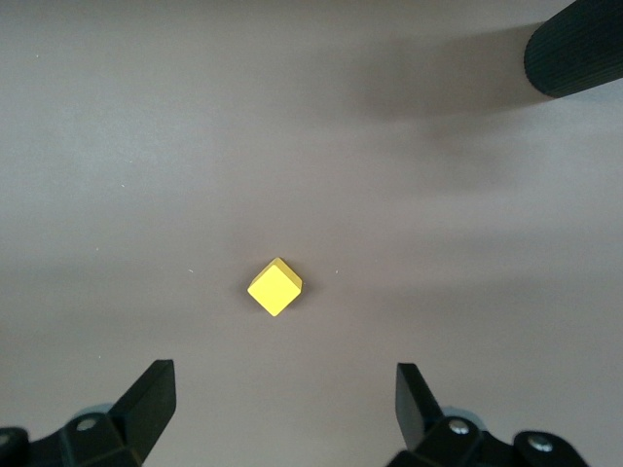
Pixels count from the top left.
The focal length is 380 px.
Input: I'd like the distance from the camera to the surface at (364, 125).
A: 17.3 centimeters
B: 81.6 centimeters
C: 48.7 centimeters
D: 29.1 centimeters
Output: C: 48.7 centimeters
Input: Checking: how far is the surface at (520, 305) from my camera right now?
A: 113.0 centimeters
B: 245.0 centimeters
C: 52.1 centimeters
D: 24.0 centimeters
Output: C: 52.1 centimeters
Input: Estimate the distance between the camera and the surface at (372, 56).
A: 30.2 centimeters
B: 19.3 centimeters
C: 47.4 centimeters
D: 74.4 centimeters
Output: C: 47.4 centimeters
